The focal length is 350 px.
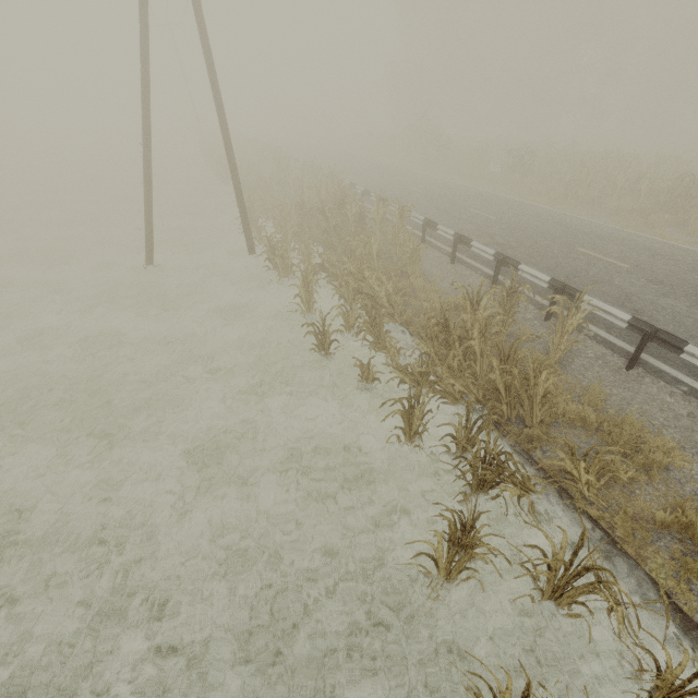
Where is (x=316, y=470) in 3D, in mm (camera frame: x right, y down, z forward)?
(-577, 2180, 6258)

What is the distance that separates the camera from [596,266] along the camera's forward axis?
34.4 ft

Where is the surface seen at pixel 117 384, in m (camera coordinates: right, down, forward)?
(-5.58, 0.85, 8.40)

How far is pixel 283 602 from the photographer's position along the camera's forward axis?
4621 mm

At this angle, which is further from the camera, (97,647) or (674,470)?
(674,470)

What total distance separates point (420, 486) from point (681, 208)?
17.1m

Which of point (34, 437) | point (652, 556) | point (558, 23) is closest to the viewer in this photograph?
point (652, 556)

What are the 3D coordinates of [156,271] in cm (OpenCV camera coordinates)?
(-761, -308, 1380)

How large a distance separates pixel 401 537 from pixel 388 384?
347cm

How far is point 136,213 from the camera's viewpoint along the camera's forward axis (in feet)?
70.6

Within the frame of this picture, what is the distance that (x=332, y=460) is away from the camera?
21.1 feet

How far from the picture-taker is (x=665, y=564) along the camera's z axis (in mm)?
4176

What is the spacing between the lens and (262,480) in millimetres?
6129

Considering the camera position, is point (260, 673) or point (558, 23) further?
point (558, 23)

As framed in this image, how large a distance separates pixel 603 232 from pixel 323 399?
12.7 metres

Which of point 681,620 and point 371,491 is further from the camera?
point 371,491

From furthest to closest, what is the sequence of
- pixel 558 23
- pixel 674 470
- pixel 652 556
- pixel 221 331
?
pixel 558 23 > pixel 221 331 > pixel 674 470 > pixel 652 556

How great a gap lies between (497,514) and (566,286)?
5.58m

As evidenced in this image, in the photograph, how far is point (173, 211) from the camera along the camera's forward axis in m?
21.5

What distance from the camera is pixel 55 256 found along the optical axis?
15539 millimetres
